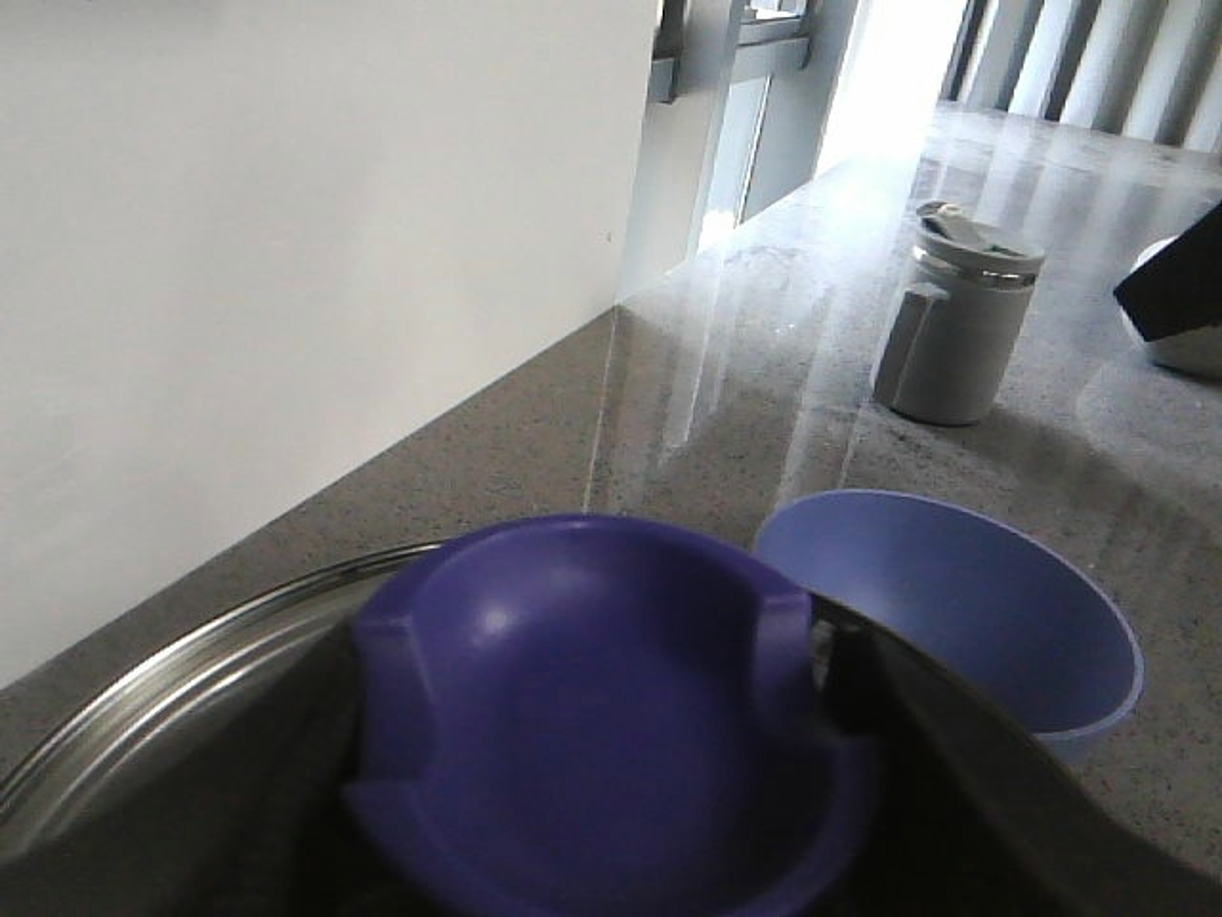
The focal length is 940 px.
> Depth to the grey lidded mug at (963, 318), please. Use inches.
24.8 in
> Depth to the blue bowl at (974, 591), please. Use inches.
17.2 in
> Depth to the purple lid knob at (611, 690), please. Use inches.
4.2 in
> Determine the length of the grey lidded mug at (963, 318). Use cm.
15.0 cm
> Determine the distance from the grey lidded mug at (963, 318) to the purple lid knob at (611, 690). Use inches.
22.9 in
